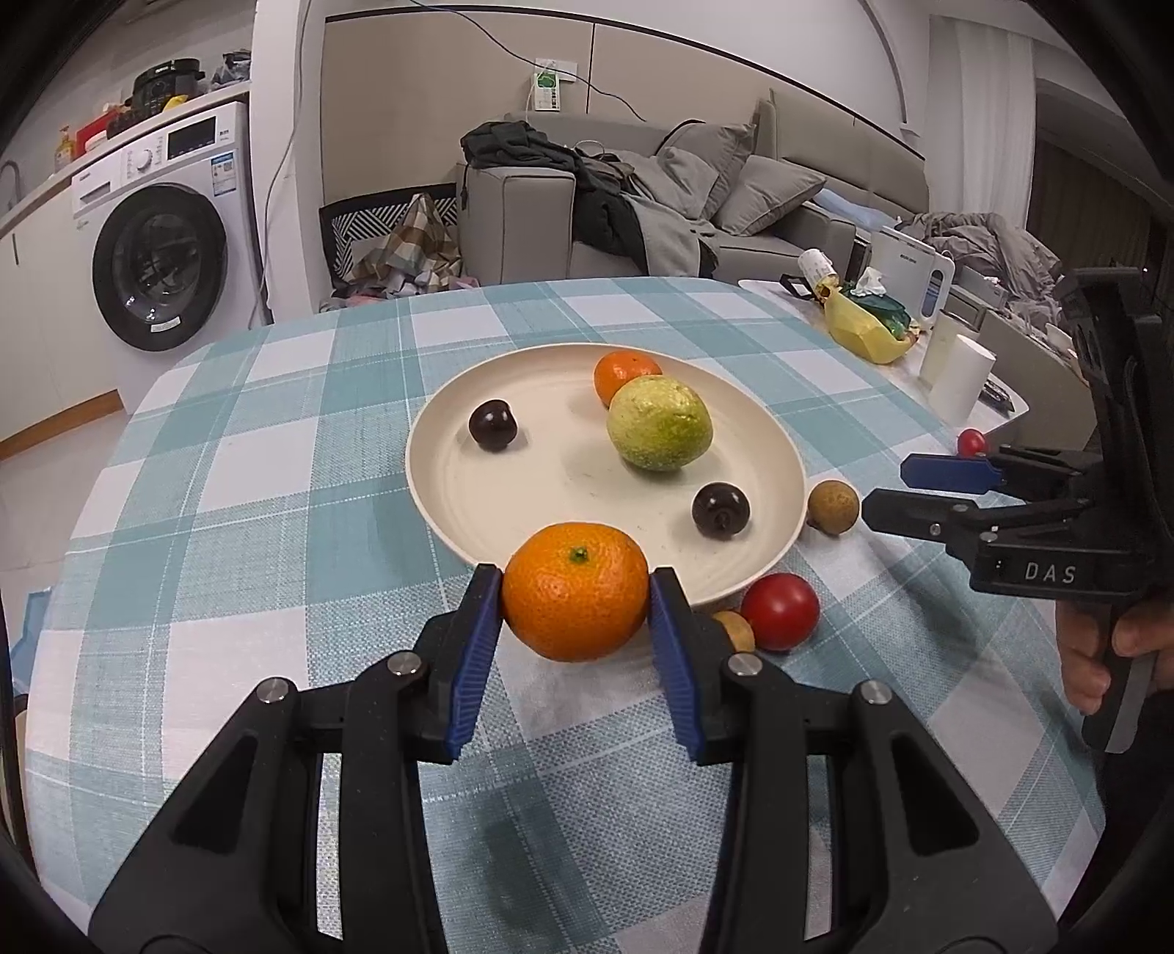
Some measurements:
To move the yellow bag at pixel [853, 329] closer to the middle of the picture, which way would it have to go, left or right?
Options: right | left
left
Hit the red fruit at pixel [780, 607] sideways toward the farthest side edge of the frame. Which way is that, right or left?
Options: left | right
left
